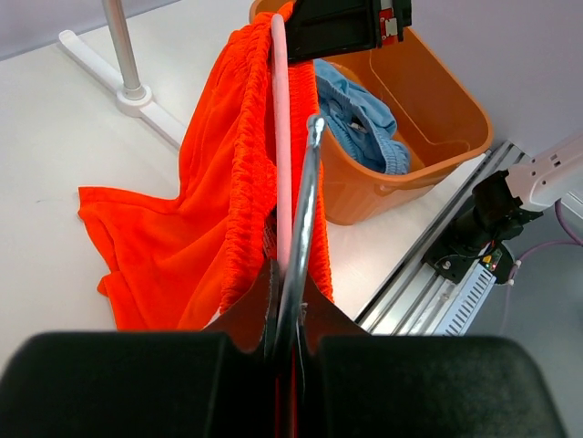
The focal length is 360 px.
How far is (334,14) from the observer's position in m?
0.23

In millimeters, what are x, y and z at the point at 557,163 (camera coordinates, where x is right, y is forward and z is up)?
(334, 443, 74)

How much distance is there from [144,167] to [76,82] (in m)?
0.21

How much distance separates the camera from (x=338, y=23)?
0.23 meters

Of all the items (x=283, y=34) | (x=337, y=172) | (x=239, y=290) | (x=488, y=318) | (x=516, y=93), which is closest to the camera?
(x=239, y=290)

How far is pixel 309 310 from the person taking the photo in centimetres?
9.0

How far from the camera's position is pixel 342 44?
24.0 centimetres

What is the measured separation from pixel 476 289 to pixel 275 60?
54.3 cm

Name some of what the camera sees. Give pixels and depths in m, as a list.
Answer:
- thin shiny metal hook [305, 210]: 0.100 m

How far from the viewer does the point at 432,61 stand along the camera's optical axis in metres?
0.58

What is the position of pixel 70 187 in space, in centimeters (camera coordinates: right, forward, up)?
(-32.3, 51.1, 5.0)

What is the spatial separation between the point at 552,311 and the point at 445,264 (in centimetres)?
21.2

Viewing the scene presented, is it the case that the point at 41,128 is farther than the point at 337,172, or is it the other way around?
the point at 41,128

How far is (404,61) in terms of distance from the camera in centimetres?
63.1

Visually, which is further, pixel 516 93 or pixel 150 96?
pixel 516 93

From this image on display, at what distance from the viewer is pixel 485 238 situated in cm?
56.2

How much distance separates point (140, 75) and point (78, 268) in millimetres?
373

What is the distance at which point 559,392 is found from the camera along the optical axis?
0.53 m
